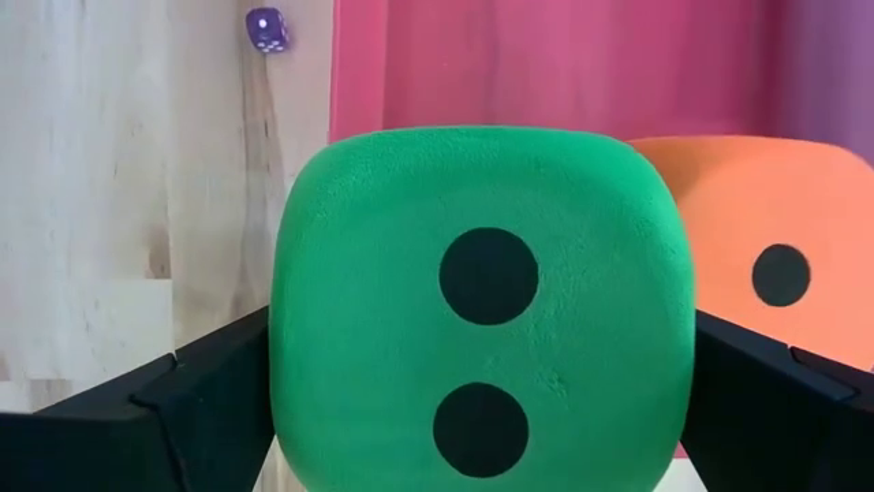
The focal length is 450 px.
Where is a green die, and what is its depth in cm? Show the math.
Pixel: (484, 302)
Edge pixels: (272, 309), (693, 309)
Span in pixels = 693 - 272 = 421 px
True span ~ 7.2 cm
Distance = focal length * true span / span in pixels = 450 * 7.2 / 421 = 7.7 cm
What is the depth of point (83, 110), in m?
0.188
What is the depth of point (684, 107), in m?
0.201
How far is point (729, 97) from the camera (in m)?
0.201
